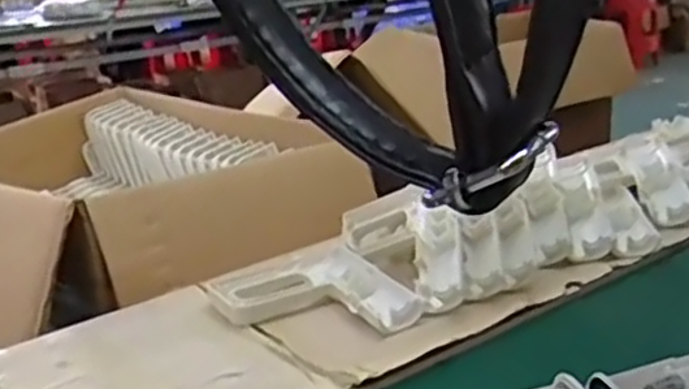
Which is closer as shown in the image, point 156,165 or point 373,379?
point 373,379

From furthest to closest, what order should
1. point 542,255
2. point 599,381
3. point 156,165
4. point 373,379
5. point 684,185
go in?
point 156,165
point 684,185
point 542,255
point 373,379
point 599,381

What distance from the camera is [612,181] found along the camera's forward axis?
1.246m

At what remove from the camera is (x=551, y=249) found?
104.5 centimetres

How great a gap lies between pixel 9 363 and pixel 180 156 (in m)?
0.609

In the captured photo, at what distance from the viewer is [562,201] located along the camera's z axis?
1121mm

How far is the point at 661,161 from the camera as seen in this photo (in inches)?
50.11

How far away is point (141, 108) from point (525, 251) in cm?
94.6

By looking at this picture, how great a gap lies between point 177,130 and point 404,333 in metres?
0.770

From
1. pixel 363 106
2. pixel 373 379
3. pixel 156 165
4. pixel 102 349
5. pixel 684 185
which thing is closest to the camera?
pixel 363 106

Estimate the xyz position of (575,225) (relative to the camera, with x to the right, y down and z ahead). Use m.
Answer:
(0.307, 0.041, 1.095)

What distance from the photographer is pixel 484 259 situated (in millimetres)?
990

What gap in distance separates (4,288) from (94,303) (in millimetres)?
111

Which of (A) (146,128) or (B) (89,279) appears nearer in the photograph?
(B) (89,279)

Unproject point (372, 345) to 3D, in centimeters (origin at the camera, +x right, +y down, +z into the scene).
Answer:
(3.0, 16.1, 88.3)

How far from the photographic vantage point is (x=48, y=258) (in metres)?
1.054

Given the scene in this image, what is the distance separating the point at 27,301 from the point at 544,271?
647 mm

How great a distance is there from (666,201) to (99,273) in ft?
2.538

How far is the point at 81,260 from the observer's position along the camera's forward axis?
1090 millimetres

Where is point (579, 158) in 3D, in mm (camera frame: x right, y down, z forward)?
(347, -54, 1221)

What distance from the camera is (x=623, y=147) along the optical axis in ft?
4.275

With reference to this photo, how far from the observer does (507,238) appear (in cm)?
103.4

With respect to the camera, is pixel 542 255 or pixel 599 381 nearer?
pixel 599 381
